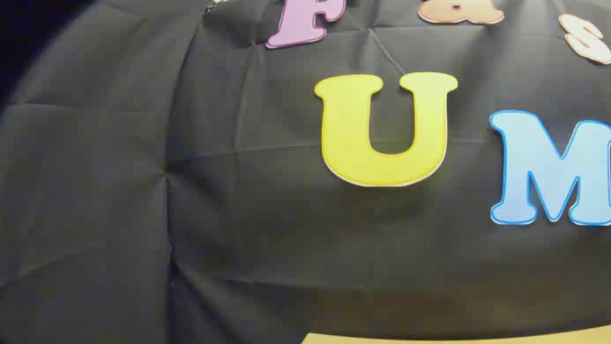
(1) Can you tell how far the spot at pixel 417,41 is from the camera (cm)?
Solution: 72 centimetres
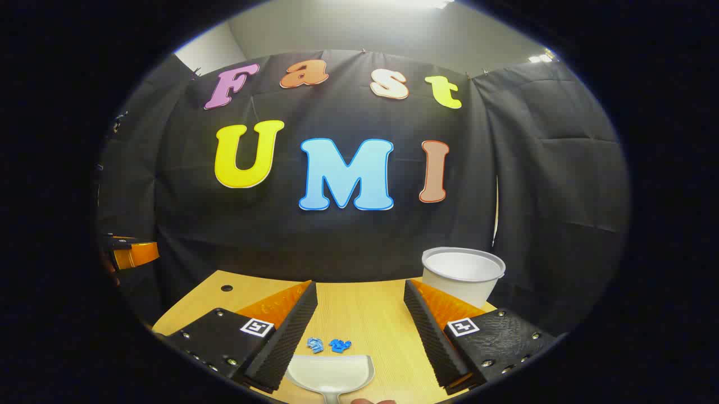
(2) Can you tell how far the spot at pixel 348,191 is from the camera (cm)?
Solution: 71 centimetres
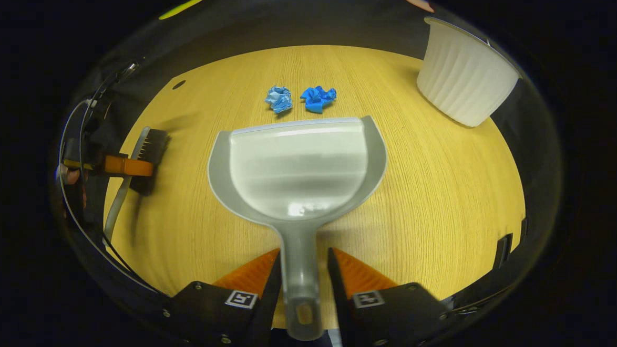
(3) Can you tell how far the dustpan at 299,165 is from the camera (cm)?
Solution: 20 centimetres
